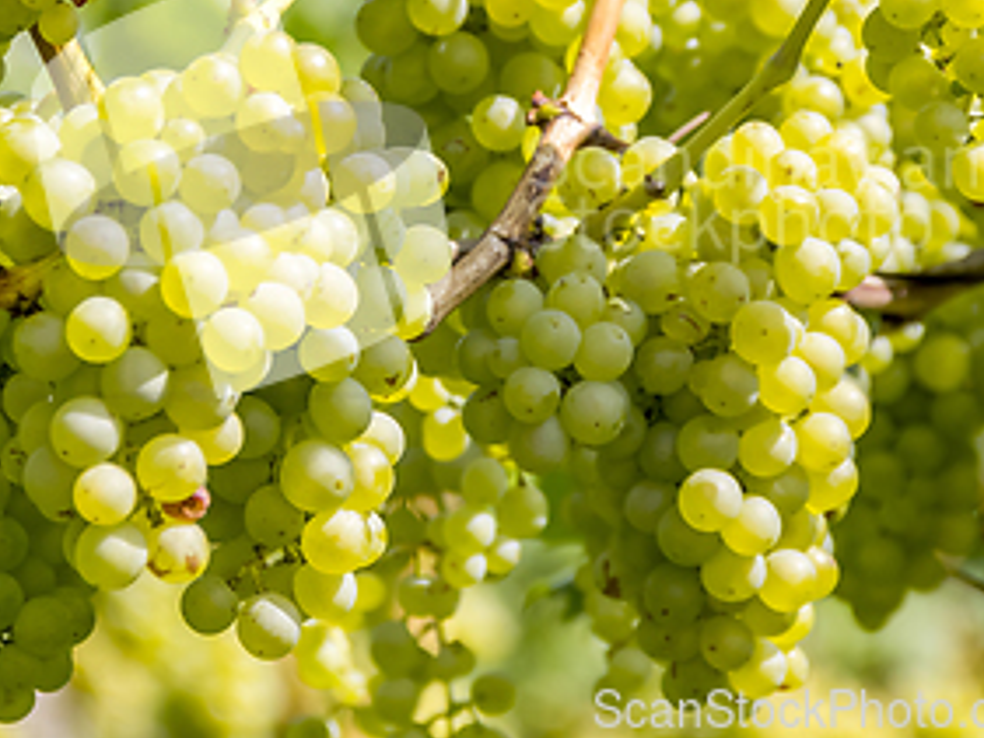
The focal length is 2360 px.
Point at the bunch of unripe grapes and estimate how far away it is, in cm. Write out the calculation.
Position in the image: (197, 327)
Edge pixels: (190, 620), (246, 33)
Size in the image = sqrt((246 - 190)**2 + (620 - 33)**2) = 590 px
Actual size ~ 14.0 cm
Distance = focal length * actual size / size in the image = 2360 * 14.0 / 590 = 56.0 cm
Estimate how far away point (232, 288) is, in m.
0.547
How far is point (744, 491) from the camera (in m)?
0.637
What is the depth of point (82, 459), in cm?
54.3
